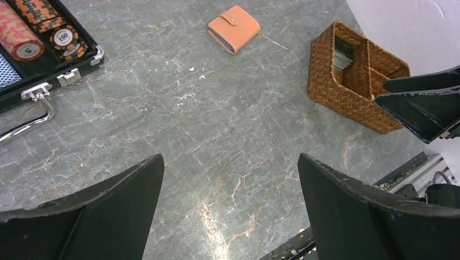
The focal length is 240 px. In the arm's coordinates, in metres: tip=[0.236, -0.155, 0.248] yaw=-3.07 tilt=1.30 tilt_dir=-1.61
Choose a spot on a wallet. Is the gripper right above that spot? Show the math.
Wallet: pixel (234, 28)
Where the gripper would land: (172, 199)
Offset right in the picture ≈ 0.088 m
Offset up in the picture ≈ 0.343 m
Picture right, in the arm's axes = (cos(yaw), sin(yaw)) = (cos(-3.07), sin(-3.07)) = (-0.997, -0.072)
Picture up, in the arm's axes = (-sin(yaw), cos(yaw)) = (0.072, -0.997)
Move = offset right · picture right + offset up · picture up = 0.088 · (-0.997, -0.072) + 0.343 · (0.072, -0.997) = (-0.063, -0.348) m
Target = tip + move = (0.236, -0.155) + (-0.063, -0.348) = (0.173, -0.503) m
Length of the move = √((-0.063)² + (-0.348)²) = 0.354 m
Lined up (within 0.02 m)? 0.354 ≥ 0.02, so no
